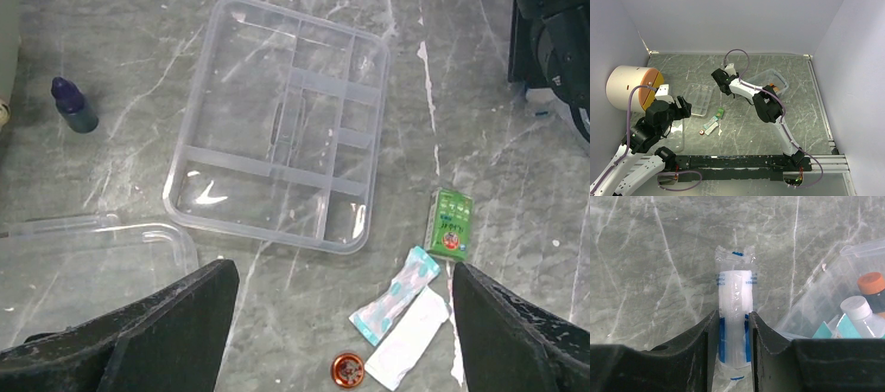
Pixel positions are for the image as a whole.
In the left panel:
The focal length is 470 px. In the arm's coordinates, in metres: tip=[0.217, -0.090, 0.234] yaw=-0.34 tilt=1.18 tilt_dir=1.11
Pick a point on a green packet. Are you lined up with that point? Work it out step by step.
Green packet: at (453, 222)
Going straight down, the gripper lands at: (280, 322)
Offset right in the picture ~ 0.139 m
Offset up in the picture ~ 0.085 m
Picture right, in the arm's axes = (cos(yaw), sin(yaw)) = (cos(-0.34), sin(-0.34)) = (0.943, -0.333)
Picture up, in the arm's axes = (-sin(yaw), cos(yaw)) = (0.333, 0.943)
Move = offset right * picture right + offset up * picture up = 0.139 * (0.943, -0.333) + 0.085 * (0.333, 0.943) = (0.159, 0.034) m
New position = tip + move = (0.217, -0.090) + (0.159, 0.034) = (0.376, -0.056) m
Length of the move = sqrt(0.159**2 + 0.034**2) = 0.163 m
Lined up (within 0.02 m)? 0.163 >= 0.02, so no
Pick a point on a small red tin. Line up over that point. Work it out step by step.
Small red tin: at (348, 370)
Going straight down, the gripper lands at: (280, 322)
Offset right in the picture ~ 0.052 m
Offset up in the picture ~ -0.034 m
Picture right, in the arm's axes = (cos(yaw), sin(yaw)) = (cos(-0.34), sin(-0.34)) = (0.943, -0.333)
Picture up, in the arm's axes = (-sin(yaw), cos(yaw)) = (0.333, 0.943)
Move = offset right * picture right + offset up * picture up = 0.052 * (0.943, -0.333) + (-0.034) * (0.333, 0.943) = (0.038, -0.049) m
New position = tip + move = (0.217, -0.090) + (0.038, -0.049) = (0.255, -0.139) m
Length of the move = sqrt(0.038**2 + (-0.049)**2) = 0.062 m
Lined up before the move (within 0.02 m)? 0.062 >= 0.02, so no
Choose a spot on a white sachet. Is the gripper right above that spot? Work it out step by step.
White sachet: at (408, 338)
Going straight down, the gripper lands at: (280, 322)
Offset right in the picture ~ 0.103 m
Offset up in the picture ~ -0.009 m
Picture right, in the arm's axes = (cos(yaw), sin(yaw)) = (cos(-0.34), sin(-0.34)) = (0.943, -0.333)
Picture up, in the arm's axes = (-sin(yaw), cos(yaw)) = (0.333, 0.943)
Move = offset right * picture right + offset up * picture up = 0.103 * (0.943, -0.333) + (-0.009) * (0.333, 0.943) = (0.094, -0.043) m
New position = tip + move = (0.217, -0.090) + (0.094, -0.043) = (0.311, -0.133) m
Length of the move = sqrt(0.094**2 + (-0.043)**2) = 0.103 m
Lined up (within 0.02 m)? 0.103 >= 0.02, so no
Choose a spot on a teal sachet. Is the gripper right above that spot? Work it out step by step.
Teal sachet: at (395, 294)
Going straight down, the gripper lands at: (280, 322)
Offset right in the picture ~ 0.091 m
Offset up in the picture ~ 0.025 m
Picture right, in the arm's axes = (cos(yaw), sin(yaw)) = (cos(-0.34), sin(-0.34)) = (0.943, -0.333)
Picture up, in the arm's axes = (-sin(yaw), cos(yaw)) = (0.333, 0.943)
Move = offset right * picture right + offset up * picture up = 0.091 * (0.943, -0.333) + 0.025 * (0.333, 0.943) = (0.094, -0.007) m
New position = tip + move = (0.217, -0.090) + (0.094, -0.007) = (0.311, -0.097) m
Length of the move = sqrt(0.094**2 + (-0.007)**2) = 0.094 m
Lined up (within 0.02 m)? 0.094 >= 0.02, so no
